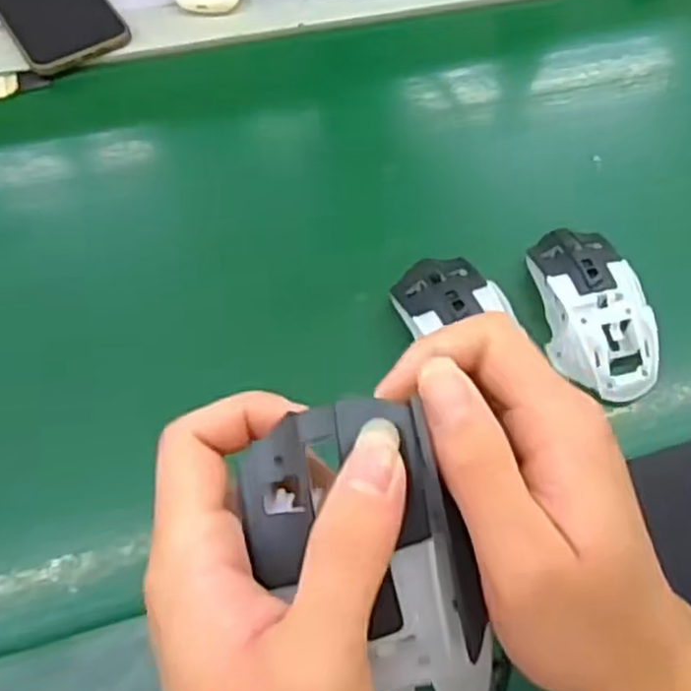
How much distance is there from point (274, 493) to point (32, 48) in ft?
1.573

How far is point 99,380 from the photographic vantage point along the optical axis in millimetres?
1083

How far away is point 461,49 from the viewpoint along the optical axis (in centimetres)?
76.2

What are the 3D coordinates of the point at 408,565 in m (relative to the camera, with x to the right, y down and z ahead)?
(0.019, 0.060, 0.217)

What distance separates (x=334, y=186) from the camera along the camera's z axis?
88.3 cm

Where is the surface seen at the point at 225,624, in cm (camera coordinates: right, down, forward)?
(-2.8, 6.8, 20.7)

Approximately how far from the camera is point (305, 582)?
7.98 inches

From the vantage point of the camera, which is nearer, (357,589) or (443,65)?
(357,589)

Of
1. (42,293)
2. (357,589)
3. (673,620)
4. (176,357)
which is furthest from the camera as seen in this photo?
(176,357)

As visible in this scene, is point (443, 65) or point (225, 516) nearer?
point (225, 516)

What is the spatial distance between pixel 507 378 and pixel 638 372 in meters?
0.234

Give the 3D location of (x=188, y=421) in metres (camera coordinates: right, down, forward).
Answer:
(-0.045, 0.021, 0.239)

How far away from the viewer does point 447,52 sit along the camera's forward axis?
30.07 inches

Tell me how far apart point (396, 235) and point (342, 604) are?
0.723 m

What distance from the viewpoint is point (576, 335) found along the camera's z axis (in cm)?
42.0

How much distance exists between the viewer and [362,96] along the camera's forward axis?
81.4 cm

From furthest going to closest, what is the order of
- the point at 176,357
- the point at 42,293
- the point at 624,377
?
1. the point at 176,357
2. the point at 42,293
3. the point at 624,377

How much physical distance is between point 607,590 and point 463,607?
0.133ft

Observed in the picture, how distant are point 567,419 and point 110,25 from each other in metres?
0.531

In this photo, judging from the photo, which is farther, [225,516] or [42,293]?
[42,293]

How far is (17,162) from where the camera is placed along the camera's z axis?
930 millimetres

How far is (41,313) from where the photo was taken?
100.6 centimetres

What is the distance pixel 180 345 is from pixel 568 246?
29.71 inches
